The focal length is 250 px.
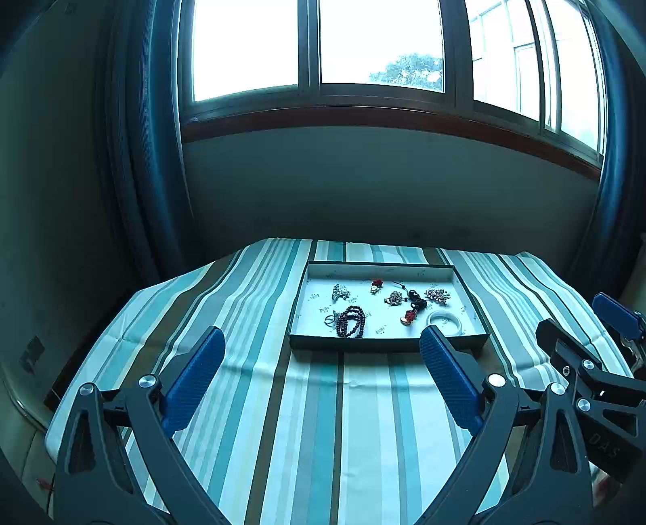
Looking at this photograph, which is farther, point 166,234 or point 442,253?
point 166,234

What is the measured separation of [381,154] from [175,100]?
0.765 m

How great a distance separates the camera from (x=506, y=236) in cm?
84.7

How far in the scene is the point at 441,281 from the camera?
0.508m

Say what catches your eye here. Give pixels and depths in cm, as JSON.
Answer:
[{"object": "striped cloth", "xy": [315, 423], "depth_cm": 26.5}, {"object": "dark wooden sill", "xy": [387, 121], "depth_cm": 70.1}]

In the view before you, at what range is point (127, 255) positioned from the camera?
0.726m

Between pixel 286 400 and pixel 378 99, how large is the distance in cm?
89.5

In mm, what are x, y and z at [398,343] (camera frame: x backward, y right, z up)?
(-344, 113, -121)

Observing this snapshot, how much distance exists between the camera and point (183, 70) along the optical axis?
68.5 centimetres

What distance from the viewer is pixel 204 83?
2.455 feet

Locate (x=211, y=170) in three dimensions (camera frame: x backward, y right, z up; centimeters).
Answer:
(-84.0, -42.5, 35.0)

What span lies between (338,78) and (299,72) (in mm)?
160

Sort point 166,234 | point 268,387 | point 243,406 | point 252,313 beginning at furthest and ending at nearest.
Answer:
point 166,234, point 252,313, point 268,387, point 243,406

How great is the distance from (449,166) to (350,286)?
60.0 centimetres

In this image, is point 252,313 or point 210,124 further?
point 210,124

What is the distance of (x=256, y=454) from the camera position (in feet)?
0.734

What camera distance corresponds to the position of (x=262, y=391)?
30.6 centimetres

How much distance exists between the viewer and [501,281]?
0.525 metres
